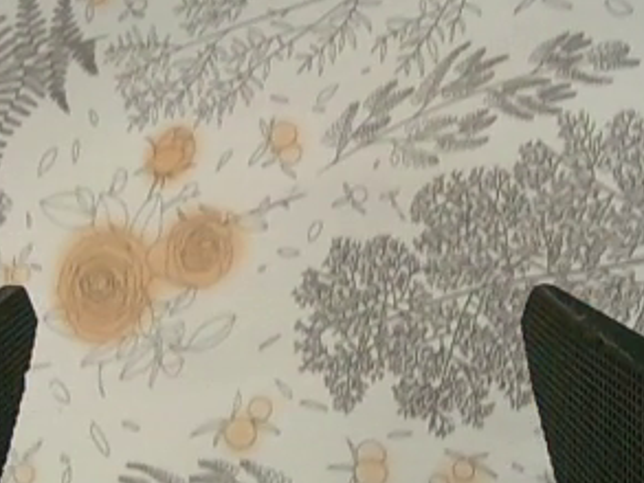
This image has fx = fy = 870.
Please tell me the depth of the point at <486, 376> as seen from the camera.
28.2 cm
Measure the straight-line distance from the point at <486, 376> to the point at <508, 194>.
6.0 cm
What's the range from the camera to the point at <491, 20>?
29.7 cm
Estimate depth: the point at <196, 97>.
32.5 cm
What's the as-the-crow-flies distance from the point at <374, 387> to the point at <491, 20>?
13.1 cm
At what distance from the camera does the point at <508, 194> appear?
28.7 cm
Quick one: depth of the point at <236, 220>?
31.4 cm
